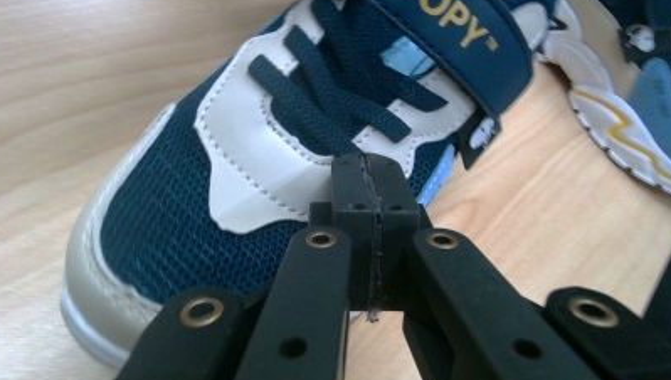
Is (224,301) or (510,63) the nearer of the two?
(224,301)

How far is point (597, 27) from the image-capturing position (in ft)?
0.77

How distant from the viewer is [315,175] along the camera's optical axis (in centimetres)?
11.0

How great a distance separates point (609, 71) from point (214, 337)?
289 millimetres

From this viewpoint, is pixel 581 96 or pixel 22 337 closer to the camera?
pixel 22 337

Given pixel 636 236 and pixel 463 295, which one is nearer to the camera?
pixel 463 295

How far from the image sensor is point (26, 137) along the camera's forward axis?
0.420 ft

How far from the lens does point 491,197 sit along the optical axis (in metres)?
0.19

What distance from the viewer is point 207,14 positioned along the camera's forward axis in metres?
0.18

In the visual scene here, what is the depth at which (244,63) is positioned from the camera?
11.6cm

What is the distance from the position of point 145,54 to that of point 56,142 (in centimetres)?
5.4

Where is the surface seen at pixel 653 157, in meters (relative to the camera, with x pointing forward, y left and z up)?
(0.232, -0.205, 0.021)

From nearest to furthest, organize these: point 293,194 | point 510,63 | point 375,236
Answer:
point 375,236
point 293,194
point 510,63

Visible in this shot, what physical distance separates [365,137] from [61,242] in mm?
105

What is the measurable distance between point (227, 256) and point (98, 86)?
10.1cm

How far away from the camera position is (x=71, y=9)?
0.16 meters

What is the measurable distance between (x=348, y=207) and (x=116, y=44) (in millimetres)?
139

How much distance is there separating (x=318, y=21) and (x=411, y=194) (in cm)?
7.5

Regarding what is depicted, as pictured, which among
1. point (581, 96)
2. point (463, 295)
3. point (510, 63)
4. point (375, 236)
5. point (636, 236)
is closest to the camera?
point (463, 295)

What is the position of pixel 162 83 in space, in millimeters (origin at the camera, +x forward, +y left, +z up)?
(157, 74, 46)

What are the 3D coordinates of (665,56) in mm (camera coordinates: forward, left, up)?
(217, -199, 81)

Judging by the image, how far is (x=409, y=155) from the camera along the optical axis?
126 mm

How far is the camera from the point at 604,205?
22.3 cm
